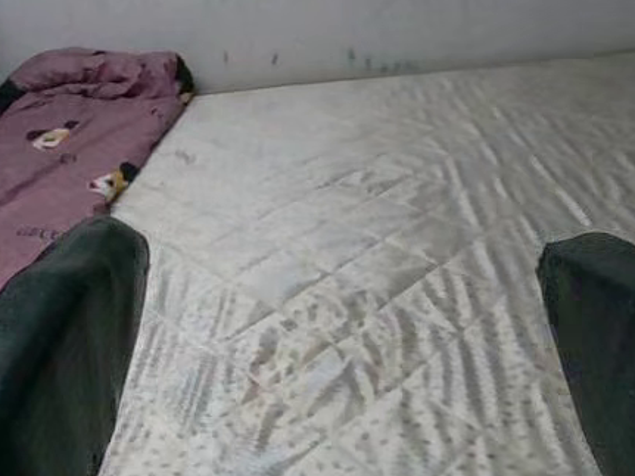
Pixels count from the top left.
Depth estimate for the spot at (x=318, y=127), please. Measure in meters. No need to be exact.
Approximately 1.19 meters
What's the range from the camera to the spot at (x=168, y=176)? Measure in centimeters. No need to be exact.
Approximately 107 centimeters
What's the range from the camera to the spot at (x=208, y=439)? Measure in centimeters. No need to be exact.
Approximately 56 centimeters
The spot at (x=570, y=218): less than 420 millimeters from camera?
Nope
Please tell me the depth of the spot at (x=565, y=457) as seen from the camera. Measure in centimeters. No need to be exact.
Approximately 51 centimeters
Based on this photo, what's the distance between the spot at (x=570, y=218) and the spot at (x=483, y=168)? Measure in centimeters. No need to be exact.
Approximately 18 centimeters
